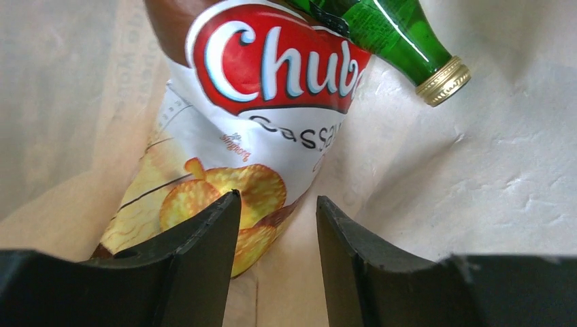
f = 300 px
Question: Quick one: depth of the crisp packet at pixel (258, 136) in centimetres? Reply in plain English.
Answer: Along the camera's viewing axis, the crisp packet at pixel (258, 136) is 16.0 cm out.

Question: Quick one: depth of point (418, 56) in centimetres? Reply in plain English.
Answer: Along the camera's viewing axis, point (418, 56) is 16.8 cm out.

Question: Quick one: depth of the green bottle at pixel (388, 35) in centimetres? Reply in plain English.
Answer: Along the camera's viewing axis, the green bottle at pixel (388, 35) is 16.9 cm out.

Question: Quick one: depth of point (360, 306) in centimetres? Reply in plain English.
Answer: Along the camera's viewing axis, point (360, 306) is 5.8 cm out.

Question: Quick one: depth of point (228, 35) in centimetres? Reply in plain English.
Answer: Along the camera's viewing axis, point (228, 35) is 13.1 cm out.

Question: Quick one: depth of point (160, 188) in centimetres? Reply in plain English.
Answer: Along the camera's viewing axis, point (160, 188) is 18.2 cm out.

